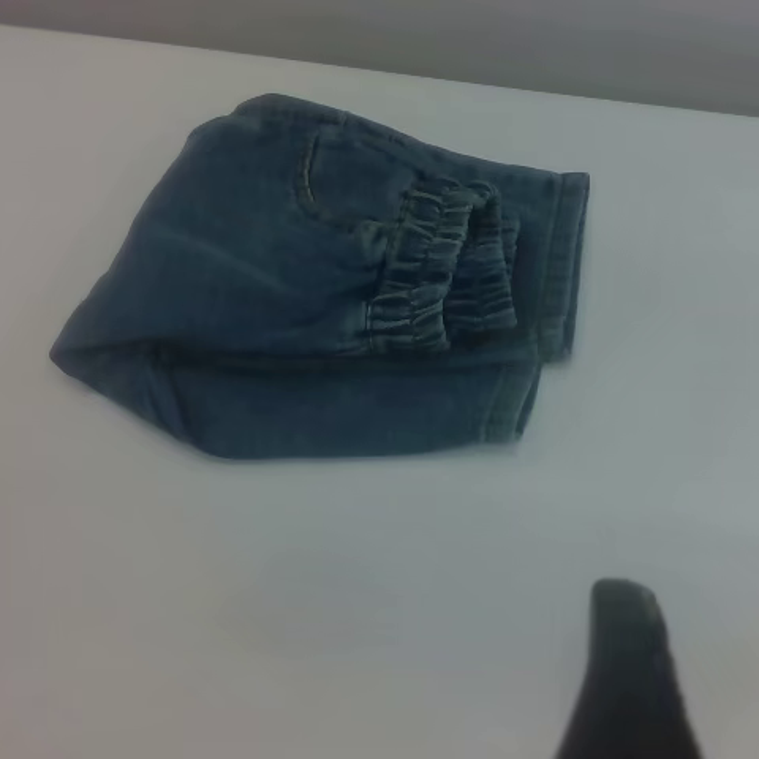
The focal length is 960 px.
Is the pants seen at (266, 317)'s width under 7.5 inches? (yes/no) No.
Distance of the pants seen at (266, 317) from the lens? Somewhere near 21.6 inches.
